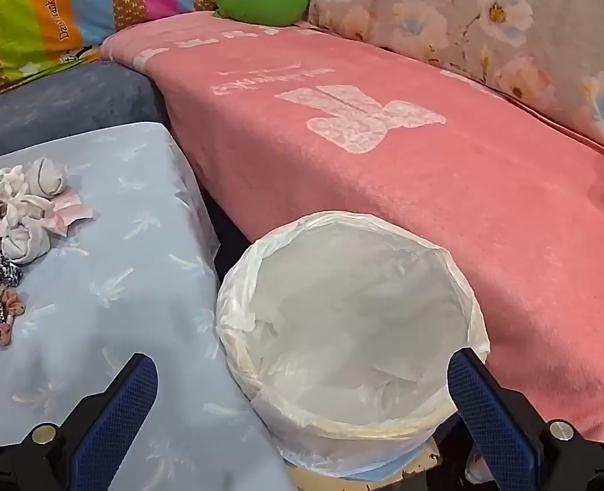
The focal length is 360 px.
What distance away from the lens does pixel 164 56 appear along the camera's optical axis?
738mm

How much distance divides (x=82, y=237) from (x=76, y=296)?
0.086m

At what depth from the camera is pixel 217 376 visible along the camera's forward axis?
0.264 m

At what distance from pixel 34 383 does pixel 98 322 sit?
0.281ft

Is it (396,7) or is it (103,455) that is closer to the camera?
(103,455)

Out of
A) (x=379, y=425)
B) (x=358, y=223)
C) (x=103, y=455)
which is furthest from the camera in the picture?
(x=358, y=223)

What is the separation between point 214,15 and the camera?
42.81 inches

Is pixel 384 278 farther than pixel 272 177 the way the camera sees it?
No

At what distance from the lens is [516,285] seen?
32.6 centimetres

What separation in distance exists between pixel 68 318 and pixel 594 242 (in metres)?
0.648

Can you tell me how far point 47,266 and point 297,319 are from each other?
0.325 m

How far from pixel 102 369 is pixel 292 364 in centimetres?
27.9

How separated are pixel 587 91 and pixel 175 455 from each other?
100.7cm

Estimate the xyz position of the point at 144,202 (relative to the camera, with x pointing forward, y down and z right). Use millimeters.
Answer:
(408, -54, -191)

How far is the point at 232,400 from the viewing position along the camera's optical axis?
25.2 centimetres

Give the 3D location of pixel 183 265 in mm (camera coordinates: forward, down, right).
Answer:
(343, 19, -117)

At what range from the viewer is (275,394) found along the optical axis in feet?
0.795

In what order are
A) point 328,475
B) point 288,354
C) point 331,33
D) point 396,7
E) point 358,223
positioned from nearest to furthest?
point 328,475
point 358,223
point 288,354
point 396,7
point 331,33

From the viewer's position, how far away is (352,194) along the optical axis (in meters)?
0.432

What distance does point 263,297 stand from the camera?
0.383m

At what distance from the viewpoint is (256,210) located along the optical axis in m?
0.592

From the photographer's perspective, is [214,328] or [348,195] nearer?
[214,328]

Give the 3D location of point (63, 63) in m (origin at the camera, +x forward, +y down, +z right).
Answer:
(0.844, -0.581, -0.748)
